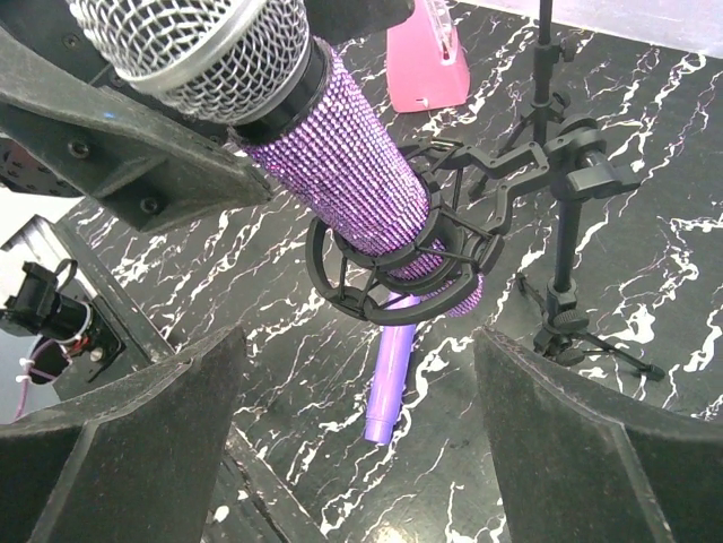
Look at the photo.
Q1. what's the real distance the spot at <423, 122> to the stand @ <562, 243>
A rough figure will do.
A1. 439 millimeters

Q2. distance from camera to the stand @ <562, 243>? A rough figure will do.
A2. 240 millimeters

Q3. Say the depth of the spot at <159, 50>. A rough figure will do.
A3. 101 millimeters

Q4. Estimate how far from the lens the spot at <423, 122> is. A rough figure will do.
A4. 630 millimeters

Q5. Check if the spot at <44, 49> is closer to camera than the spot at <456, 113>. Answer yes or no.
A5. yes

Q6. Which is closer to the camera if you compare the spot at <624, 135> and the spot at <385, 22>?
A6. the spot at <385, 22>

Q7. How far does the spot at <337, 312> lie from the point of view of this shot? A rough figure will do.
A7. 536 millimeters

